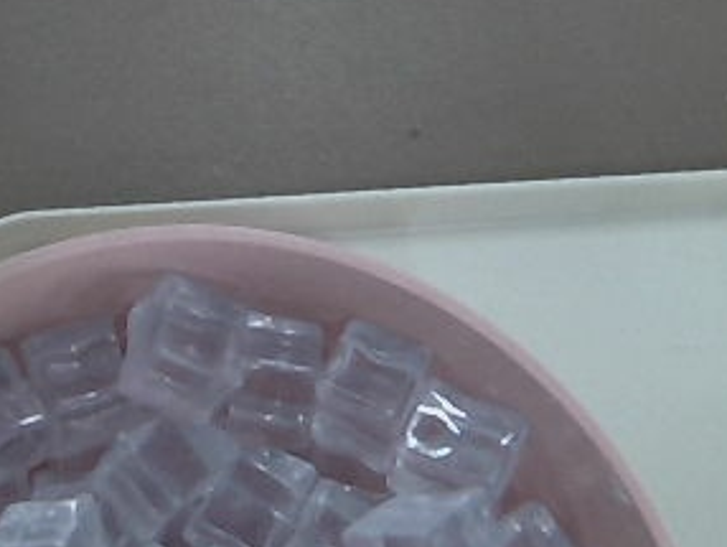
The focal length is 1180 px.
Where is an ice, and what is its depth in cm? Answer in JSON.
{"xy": [461, 443], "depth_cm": 25.1}
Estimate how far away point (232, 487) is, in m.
0.263
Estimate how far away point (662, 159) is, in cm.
35.9
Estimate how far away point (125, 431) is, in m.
0.262
